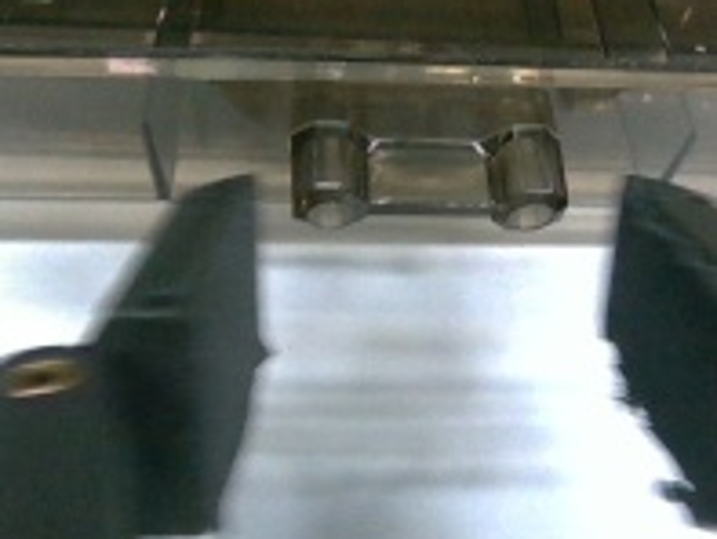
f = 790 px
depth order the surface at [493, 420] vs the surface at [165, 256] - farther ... The surface at [493, 420].
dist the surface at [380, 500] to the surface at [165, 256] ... 7 centimetres.
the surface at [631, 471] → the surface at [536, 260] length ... 4 centimetres.
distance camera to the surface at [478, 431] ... 14 centimetres.
